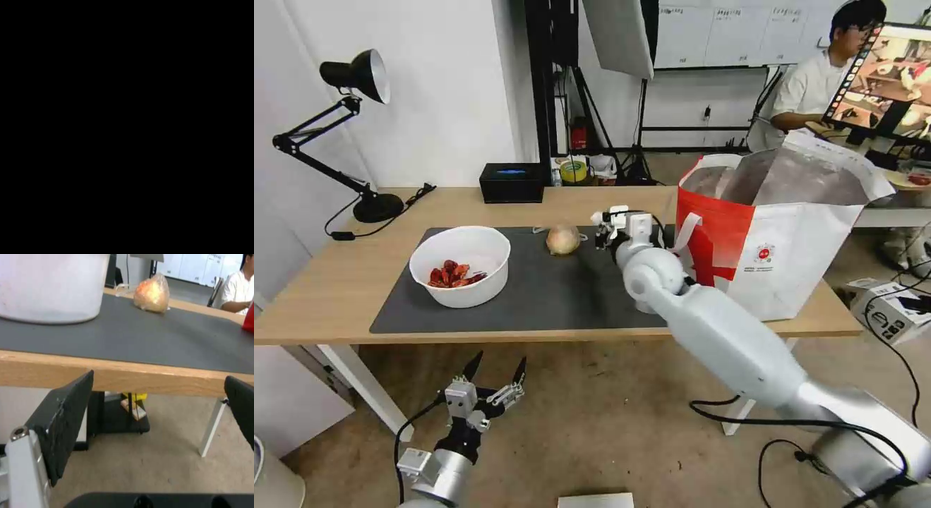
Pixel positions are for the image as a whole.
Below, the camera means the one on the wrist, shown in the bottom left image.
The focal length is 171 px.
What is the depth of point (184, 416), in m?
1.533
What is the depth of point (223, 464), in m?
1.213
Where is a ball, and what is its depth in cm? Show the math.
Position in the image: (152, 293)
Edges: (134, 293), (169, 293)
Span in pixels = 169 - 134 = 35 px
Physical span ~ 9.4 cm
Depth = focal length * physical span / span in pixels = 171 * 9.4 / 35 = 45.9 cm
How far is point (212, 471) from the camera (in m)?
1.148
